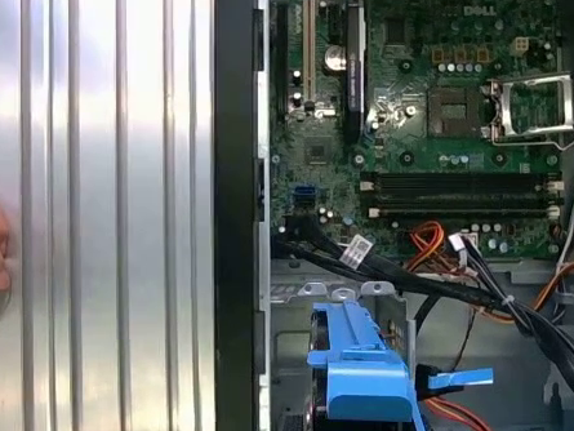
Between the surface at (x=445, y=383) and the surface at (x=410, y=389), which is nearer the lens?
the surface at (x=410, y=389)
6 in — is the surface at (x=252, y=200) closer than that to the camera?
no
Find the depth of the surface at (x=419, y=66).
about 16.2 in
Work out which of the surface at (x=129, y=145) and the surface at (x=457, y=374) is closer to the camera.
the surface at (x=457, y=374)
